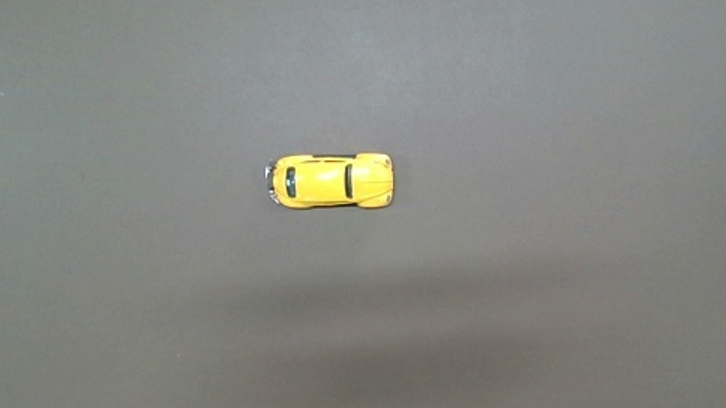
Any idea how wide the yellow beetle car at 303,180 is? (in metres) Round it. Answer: 0.04 m
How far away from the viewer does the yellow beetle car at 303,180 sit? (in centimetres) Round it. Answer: 50 cm
